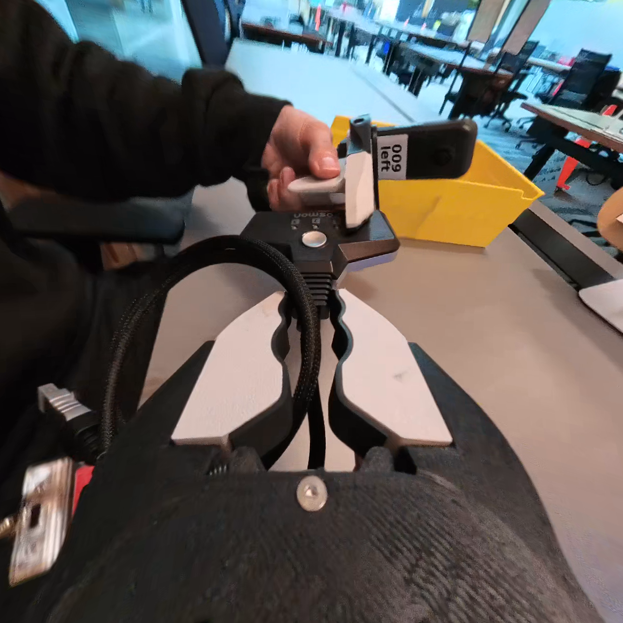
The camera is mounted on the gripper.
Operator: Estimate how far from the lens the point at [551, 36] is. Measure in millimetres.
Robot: Looks like 4417 mm.
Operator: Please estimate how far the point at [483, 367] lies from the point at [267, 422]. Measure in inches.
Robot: Just about 11.6 in.
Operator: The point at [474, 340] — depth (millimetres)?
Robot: Roughly 307 mm.
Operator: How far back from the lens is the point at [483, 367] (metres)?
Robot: Roughly 0.284 m.
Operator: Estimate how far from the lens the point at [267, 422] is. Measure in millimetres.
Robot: 69 mm, roughly.
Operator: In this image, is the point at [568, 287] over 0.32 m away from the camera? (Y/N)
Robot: Y
